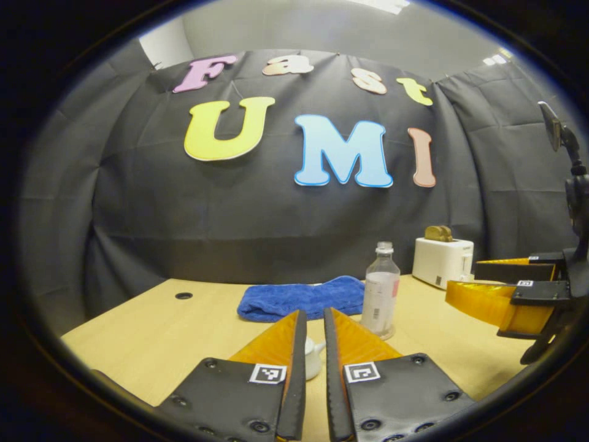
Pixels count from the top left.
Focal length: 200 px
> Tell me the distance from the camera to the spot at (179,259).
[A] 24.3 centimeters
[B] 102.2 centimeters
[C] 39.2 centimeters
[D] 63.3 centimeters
[D]
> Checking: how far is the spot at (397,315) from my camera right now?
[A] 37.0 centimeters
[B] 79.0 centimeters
[A]
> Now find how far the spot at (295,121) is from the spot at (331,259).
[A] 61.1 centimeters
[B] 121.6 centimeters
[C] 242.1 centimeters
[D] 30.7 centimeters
[A]
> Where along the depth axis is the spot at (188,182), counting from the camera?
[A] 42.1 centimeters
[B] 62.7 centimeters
[B]
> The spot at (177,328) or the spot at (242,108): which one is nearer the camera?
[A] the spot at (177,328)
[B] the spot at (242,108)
[A]
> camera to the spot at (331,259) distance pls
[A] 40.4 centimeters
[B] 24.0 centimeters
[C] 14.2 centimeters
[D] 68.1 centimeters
[D]
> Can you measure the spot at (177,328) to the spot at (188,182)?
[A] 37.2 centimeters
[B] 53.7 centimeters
[B]
